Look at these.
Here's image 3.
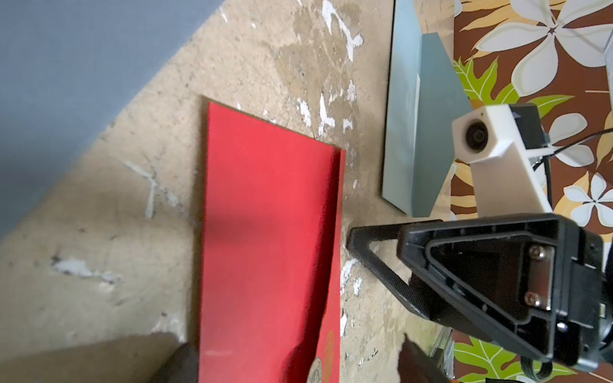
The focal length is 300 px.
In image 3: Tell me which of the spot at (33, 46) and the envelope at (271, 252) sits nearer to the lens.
The spot at (33, 46) is closer to the camera.
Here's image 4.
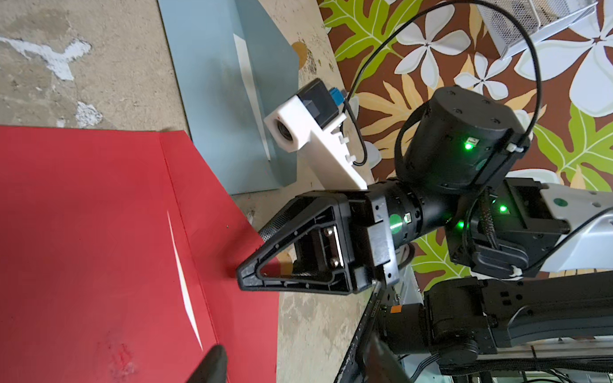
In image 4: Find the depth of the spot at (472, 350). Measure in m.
It's 0.358 metres away.
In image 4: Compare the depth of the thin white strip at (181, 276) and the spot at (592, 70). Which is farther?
The spot at (592, 70) is the more distant one.
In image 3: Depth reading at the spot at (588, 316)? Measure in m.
It's 0.145 metres away.
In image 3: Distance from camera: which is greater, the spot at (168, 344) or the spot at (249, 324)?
It would be the spot at (249, 324).
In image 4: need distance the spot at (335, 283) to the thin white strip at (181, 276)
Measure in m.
0.104 metres or so.
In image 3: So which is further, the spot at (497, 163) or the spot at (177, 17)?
The spot at (497, 163) is more distant.
